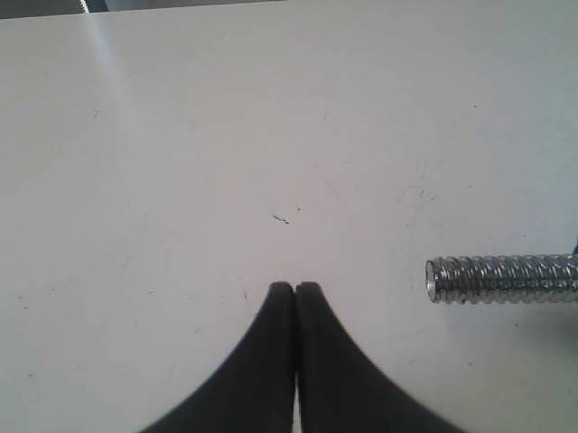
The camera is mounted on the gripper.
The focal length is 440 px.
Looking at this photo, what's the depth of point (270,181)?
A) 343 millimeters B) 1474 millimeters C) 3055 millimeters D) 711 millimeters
A)

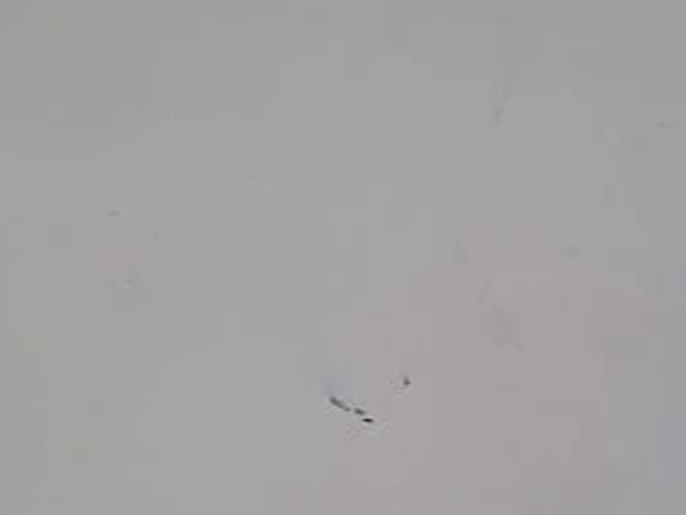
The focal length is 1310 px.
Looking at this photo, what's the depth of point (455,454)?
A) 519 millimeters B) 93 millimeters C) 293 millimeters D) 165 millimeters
C)

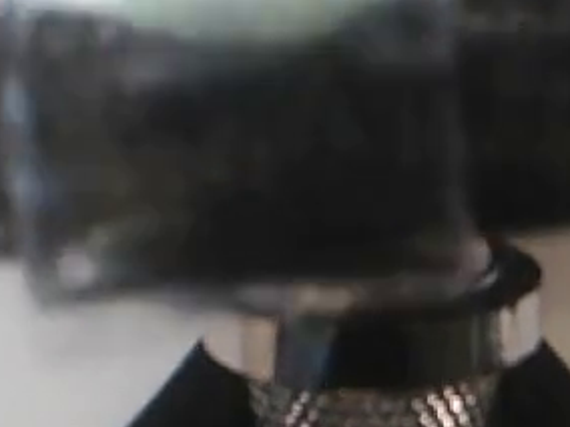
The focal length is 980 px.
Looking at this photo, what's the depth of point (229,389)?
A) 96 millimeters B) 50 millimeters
A)

